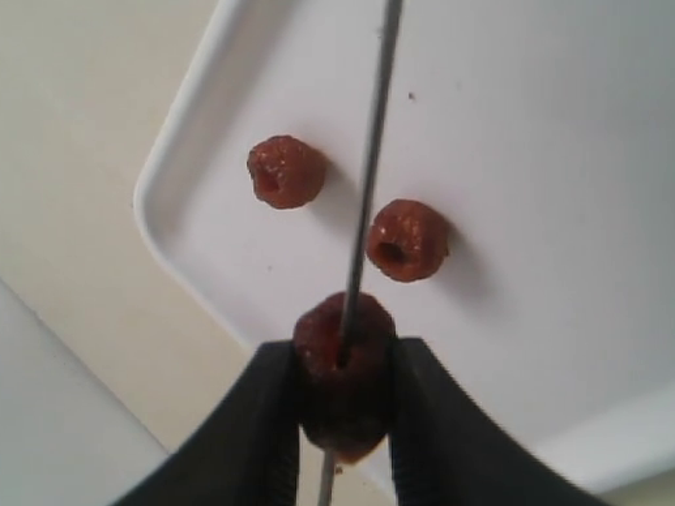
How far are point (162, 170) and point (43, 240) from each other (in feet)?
0.426

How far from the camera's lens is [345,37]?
0.186 metres

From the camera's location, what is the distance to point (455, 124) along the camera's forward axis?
7.19 inches

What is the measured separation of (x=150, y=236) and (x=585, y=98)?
0.185m

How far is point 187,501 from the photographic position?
7.1cm

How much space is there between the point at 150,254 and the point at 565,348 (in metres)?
0.187

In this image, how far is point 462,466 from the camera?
0.250 ft

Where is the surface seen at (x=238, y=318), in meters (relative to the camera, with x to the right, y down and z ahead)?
(-0.043, 0.028, 0.279)

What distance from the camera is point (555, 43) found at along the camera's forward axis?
158 mm

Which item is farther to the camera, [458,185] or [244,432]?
[458,185]

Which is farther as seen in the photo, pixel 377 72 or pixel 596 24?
pixel 377 72

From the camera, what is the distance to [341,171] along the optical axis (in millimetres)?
212

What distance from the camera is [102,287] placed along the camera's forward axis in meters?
0.337

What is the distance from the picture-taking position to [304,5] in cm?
18.8

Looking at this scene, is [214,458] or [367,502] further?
[367,502]

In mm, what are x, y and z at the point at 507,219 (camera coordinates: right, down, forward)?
(50, -10, 190)

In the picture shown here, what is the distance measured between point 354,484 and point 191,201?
0.152 meters
